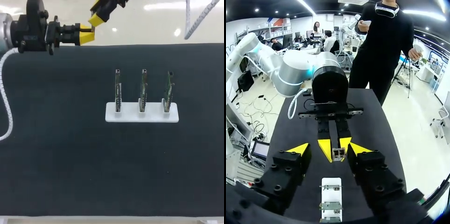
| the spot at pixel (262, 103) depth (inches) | 64 |
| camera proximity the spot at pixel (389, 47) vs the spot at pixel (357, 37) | spot at pixel (389, 47) |
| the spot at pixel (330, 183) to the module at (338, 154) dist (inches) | 13 |
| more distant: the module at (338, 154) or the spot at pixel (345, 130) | spot at pixel (345, 130) |
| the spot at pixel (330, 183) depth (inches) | 13 |
